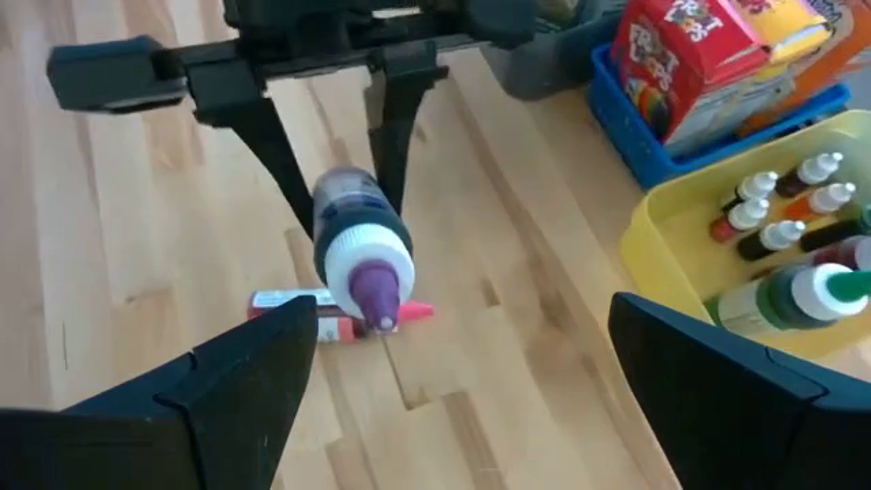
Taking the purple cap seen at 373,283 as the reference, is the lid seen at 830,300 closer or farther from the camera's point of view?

farther

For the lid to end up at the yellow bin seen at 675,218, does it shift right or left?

left

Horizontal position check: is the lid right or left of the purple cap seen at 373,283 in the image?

right

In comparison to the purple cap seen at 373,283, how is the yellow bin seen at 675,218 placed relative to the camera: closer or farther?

farther

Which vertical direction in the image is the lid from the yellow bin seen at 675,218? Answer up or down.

down

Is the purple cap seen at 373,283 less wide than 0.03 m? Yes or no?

Yes

